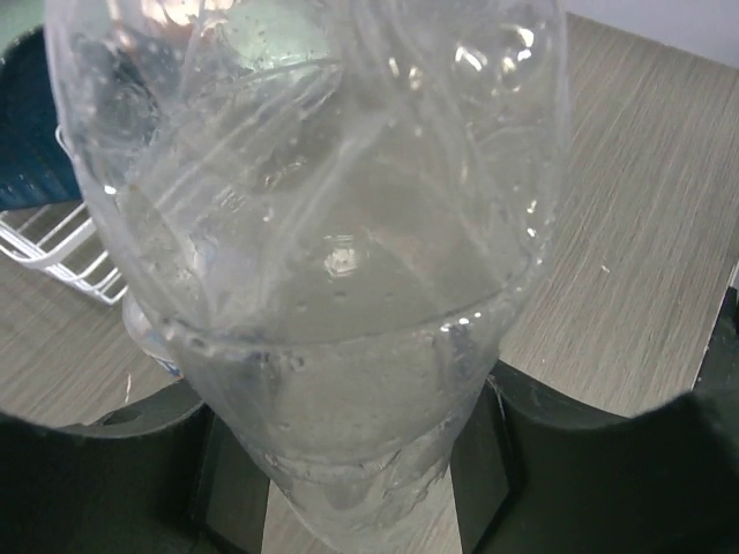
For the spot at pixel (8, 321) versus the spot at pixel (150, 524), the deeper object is the spot at pixel (8, 321).
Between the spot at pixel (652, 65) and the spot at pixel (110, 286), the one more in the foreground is the spot at pixel (110, 286).
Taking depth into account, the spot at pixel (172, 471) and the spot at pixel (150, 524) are 0.8cm apart.
